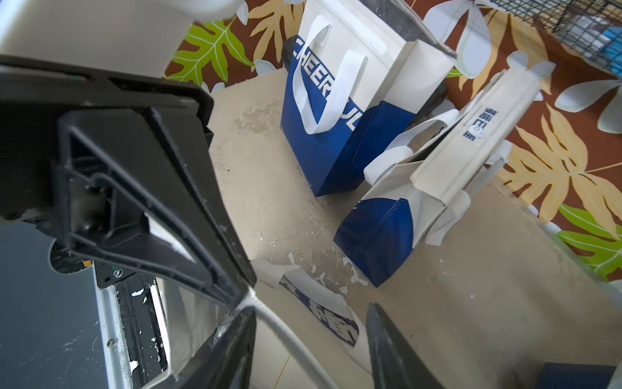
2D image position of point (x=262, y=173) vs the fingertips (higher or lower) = Higher.
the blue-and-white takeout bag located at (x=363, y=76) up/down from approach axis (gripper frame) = Up by 8.9 centimetres.
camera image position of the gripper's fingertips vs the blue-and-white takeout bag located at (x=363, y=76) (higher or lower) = Lower.
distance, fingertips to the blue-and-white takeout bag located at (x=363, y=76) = 27.0 centimetres.
